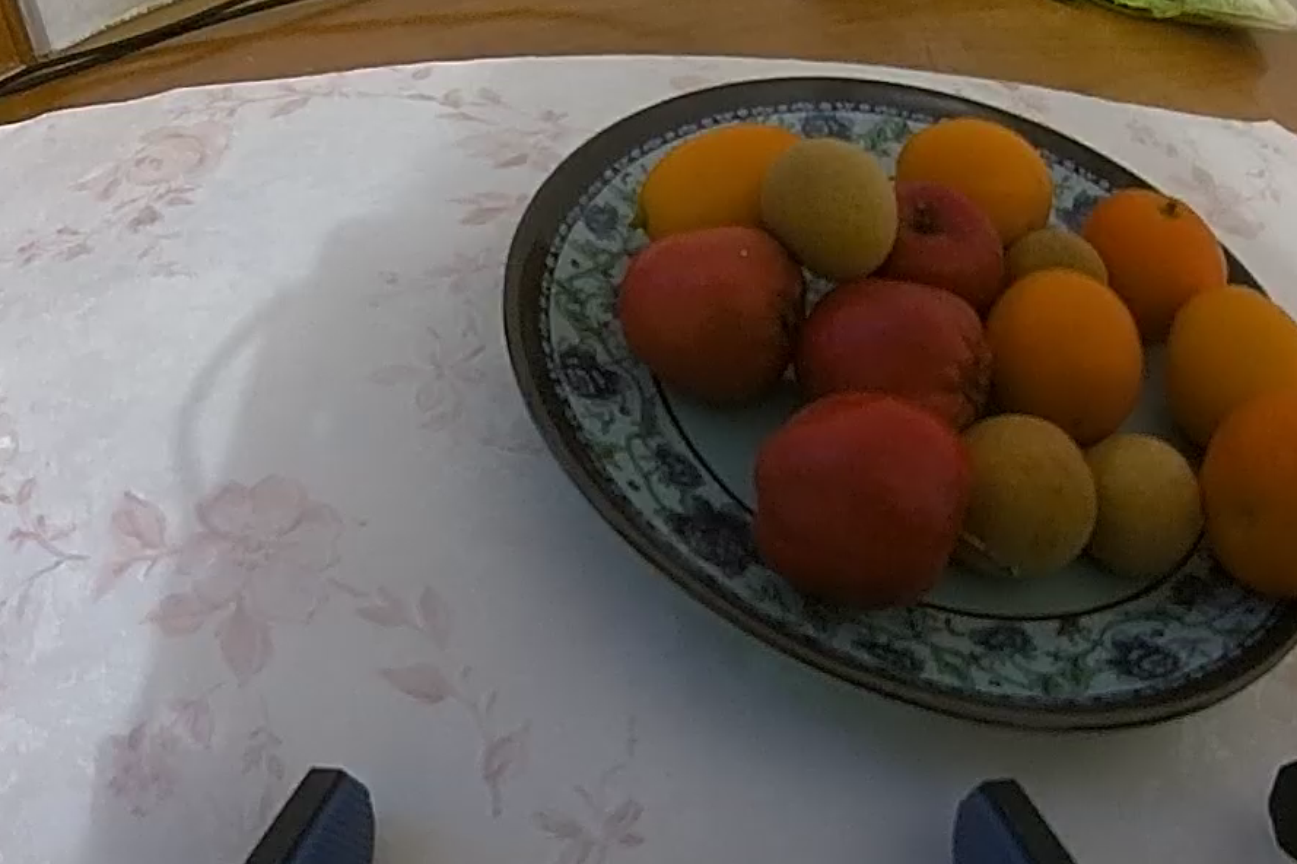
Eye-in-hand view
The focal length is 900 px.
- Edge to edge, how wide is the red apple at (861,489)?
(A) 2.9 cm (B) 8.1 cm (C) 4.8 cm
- A
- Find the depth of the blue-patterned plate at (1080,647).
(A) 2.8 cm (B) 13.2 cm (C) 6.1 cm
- B
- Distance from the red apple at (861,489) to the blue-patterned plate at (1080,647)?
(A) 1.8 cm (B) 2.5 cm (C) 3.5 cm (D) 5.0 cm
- D
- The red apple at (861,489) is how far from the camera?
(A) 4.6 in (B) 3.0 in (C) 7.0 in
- A
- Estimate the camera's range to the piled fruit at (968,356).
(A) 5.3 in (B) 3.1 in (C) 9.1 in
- A
